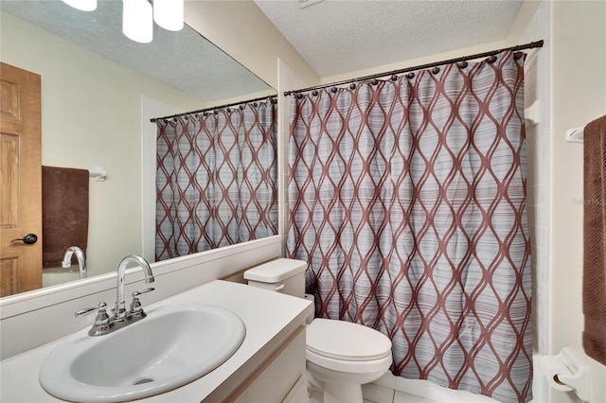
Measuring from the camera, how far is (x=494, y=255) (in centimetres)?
128

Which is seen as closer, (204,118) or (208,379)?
(208,379)

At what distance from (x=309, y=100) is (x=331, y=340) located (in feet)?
5.03

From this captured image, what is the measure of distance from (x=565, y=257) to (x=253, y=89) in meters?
1.79

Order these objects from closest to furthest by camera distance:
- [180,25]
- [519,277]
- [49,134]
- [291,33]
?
[49,134] < [180,25] < [519,277] < [291,33]

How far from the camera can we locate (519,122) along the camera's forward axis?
1.25 metres

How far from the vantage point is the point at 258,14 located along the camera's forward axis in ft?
5.11

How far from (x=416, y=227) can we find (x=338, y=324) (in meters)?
0.75

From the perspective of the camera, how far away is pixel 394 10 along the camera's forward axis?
1.52 m

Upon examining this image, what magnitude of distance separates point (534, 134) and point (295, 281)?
1555mm

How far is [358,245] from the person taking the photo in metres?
1.55

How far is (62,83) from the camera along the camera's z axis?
0.71 meters

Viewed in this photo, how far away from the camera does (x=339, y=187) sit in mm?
1625

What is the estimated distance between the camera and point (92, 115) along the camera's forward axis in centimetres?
78

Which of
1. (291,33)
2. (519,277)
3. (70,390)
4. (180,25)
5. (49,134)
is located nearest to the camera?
(70,390)

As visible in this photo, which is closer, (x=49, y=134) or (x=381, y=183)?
(x=49, y=134)

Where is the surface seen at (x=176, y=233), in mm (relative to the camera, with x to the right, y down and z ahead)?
(-567, 142, 1084)

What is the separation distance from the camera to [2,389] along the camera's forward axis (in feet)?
1.52

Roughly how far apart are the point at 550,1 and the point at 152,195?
195 centimetres

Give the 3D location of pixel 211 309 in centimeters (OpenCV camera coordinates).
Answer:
(-30, 35, 78)

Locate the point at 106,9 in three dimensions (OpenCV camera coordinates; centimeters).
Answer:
(-67, -66, 83)

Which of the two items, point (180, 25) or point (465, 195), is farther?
point (465, 195)

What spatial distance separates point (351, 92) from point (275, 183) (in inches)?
31.4
